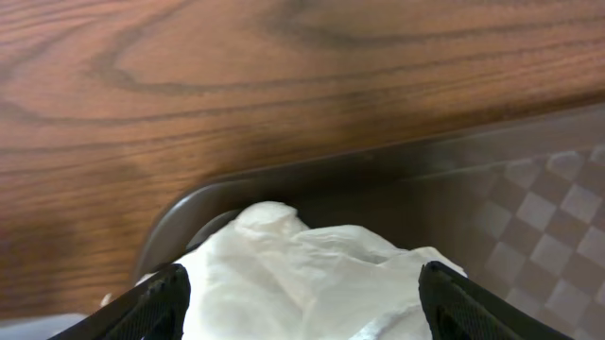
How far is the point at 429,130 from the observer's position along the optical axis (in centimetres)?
14.6

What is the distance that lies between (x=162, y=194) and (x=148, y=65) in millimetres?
81

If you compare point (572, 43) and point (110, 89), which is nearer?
point (572, 43)

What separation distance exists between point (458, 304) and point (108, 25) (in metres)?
0.240

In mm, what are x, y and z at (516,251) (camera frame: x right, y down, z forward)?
(88, 34, 126)

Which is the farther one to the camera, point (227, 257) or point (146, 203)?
point (146, 203)

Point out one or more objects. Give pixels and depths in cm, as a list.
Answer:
- crumpled white napkin (312, 269): 13.1 cm

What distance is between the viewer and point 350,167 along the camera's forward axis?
5.48 inches

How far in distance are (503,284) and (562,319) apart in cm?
2.3

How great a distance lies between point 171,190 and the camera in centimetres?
15.9

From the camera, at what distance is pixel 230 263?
0.447ft

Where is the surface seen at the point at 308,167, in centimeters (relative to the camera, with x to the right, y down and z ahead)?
(0.2, -0.1, 14.0)

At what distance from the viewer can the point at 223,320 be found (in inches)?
5.13

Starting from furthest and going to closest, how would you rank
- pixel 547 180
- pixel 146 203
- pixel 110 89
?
pixel 110 89, pixel 146 203, pixel 547 180

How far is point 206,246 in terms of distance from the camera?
0.139 m

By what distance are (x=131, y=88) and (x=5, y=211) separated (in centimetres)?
9.9

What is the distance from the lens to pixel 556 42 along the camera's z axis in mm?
148

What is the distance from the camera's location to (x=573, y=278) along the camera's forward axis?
0.120 m
